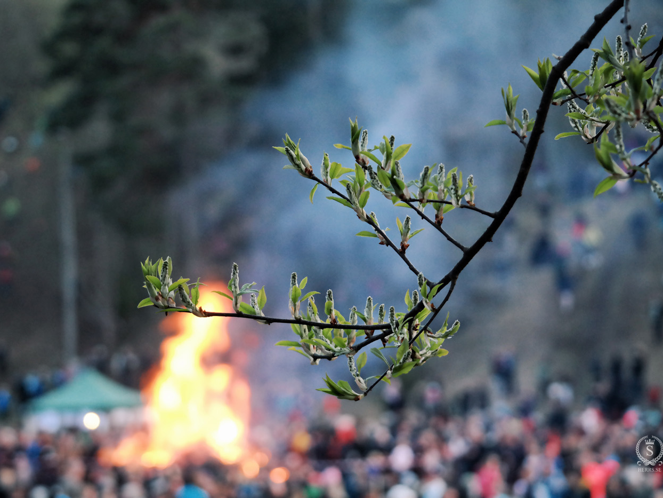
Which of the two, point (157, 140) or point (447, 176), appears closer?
point (447, 176)

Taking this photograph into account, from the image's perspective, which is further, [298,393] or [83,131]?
[83,131]

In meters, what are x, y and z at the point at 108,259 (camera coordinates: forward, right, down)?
(31.13, -9.66, 0.46)

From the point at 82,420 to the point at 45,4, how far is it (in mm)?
23847

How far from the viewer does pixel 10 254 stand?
99.5 ft

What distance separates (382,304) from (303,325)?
27cm

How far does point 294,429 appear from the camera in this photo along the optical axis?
15.5m

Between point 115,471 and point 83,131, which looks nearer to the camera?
point 115,471

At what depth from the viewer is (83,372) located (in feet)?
51.7

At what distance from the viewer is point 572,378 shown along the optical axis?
20.0 m

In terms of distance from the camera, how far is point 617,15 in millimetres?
20793

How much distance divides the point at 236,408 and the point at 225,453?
315 inches

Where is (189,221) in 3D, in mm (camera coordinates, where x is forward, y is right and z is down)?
(29374, -5810, -1133)

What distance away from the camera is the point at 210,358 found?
26058mm

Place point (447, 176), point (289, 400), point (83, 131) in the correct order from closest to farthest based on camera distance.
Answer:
1. point (447, 176)
2. point (289, 400)
3. point (83, 131)

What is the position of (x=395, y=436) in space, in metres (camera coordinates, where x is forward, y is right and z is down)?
(14.17, 1.26, 3.68)

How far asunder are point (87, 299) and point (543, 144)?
19437mm

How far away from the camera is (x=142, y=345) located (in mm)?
29133

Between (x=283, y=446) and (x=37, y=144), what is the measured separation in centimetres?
2233

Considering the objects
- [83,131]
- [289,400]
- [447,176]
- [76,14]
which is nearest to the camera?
[447,176]

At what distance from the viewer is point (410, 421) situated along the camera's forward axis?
14.8 metres

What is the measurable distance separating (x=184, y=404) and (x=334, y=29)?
56.3ft

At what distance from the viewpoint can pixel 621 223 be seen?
2204 centimetres
